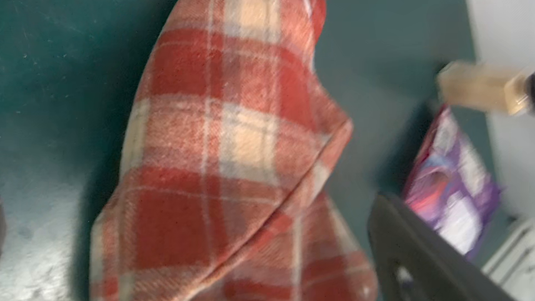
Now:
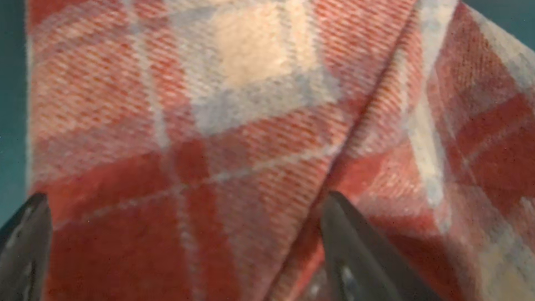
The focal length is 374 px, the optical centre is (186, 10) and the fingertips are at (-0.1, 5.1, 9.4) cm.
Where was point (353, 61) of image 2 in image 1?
[285, 174]
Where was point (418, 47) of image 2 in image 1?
[311, 183]
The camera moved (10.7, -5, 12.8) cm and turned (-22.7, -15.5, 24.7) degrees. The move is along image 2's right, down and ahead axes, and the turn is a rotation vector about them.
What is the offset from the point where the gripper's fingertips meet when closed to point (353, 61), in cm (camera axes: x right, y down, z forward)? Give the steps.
Same point in image 1: (285, 174)
Lens distortion: small, but non-square pixels can throw off triangulation
Estimated depth ≈ 9.4 cm
Right of the camera = (x − centre x) × depth / focal length = (353 − 186) × 9.4 / 374 = 4.2 cm
Down from the camera = (y − centre y) × depth / focal length = (61 − 10) × 9.4 / 374 = 1.3 cm
Offset = (right, down, depth) − fingertips = (4.2, 1.3, 9.4) − (-0.1, 5.1, 9.4) = (4.3, -3.8, 0.0) cm
Between the fingers? no
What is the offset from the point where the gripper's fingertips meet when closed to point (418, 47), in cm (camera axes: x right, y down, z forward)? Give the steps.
Same point in image 1: (311, 183)
Lens distortion: small, but non-square pixels can throw off triangulation
Estimated depth ≈ 9.7 cm
Right of the camera = (x − centre x) × depth / focal length = (418 − 186) × 9.7 / 374 = 6.0 cm
Down from the camera = (y − centre y) × depth / focal length = (47 − 10) × 9.7 / 374 = 1.0 cm
Offset = (right, down, depth) − fingertips = (6.0, 1.0, 9.7) − (-0.1, 5.1, 9.4) = (6.1, -4.1, 0.3) cm
Between the fingers? no
